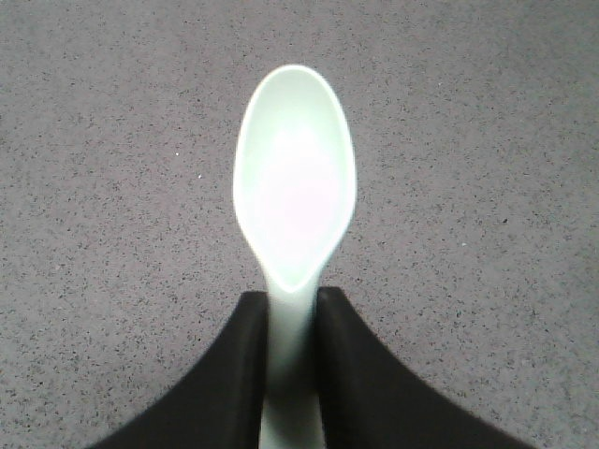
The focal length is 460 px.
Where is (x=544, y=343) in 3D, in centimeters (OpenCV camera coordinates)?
(21.7, 11.9, 38.9)

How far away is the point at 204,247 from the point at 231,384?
353 mm

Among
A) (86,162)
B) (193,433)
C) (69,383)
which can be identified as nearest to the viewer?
(193,433)

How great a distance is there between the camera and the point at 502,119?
0.52 m

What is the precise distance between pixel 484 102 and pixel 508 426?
0.35 meters

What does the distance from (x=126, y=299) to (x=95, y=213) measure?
9.5cm

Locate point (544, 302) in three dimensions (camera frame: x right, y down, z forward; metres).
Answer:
(0.228, 0.088, 0.408)

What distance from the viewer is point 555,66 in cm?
57.3

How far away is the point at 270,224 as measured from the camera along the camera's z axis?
12.4 centimetres

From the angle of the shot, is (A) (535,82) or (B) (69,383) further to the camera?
(A) (535,82)

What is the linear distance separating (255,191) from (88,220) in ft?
1.16

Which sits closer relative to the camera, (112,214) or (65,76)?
(112,214)

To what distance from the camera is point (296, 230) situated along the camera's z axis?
123 millimetres

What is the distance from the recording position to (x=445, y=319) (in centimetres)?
39.6

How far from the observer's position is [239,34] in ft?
1.90

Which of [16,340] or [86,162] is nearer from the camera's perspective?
[16,340]

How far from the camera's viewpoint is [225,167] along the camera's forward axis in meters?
0.47

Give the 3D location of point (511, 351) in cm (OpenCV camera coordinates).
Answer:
(18.7, 12.3, 38.4)

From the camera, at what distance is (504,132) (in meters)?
0.51

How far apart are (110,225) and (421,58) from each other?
0.41 metres

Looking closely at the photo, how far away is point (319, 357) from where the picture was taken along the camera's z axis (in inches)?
4.16

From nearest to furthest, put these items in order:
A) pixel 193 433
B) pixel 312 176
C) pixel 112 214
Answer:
pixel 193 433
pixel 312 176
pixel 112 214

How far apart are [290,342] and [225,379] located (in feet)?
0.13
